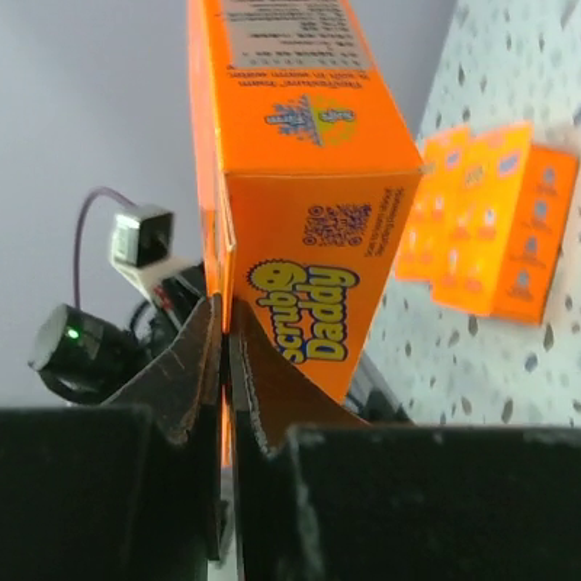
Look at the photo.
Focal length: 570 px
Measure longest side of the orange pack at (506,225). Roughly 5.8 inches at its longest.
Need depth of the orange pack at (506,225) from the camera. 17.0 inches.
